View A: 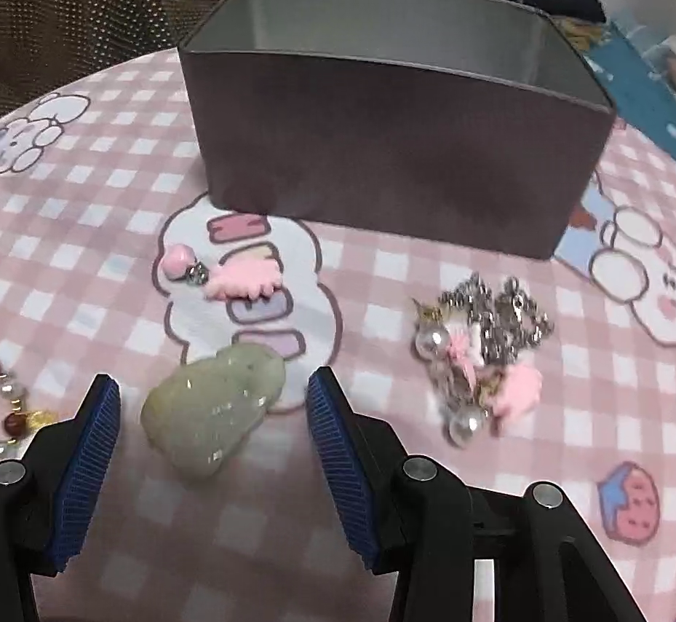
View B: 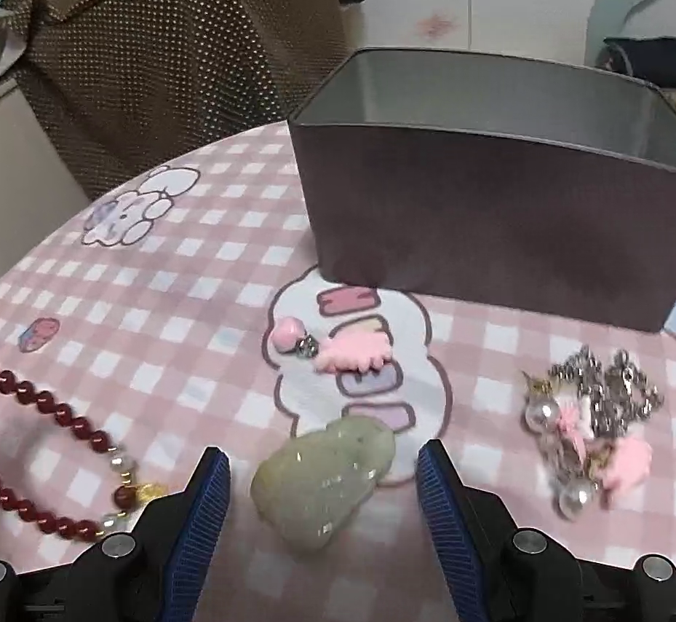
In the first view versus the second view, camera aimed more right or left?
Right

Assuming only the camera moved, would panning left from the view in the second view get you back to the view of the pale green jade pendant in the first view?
No

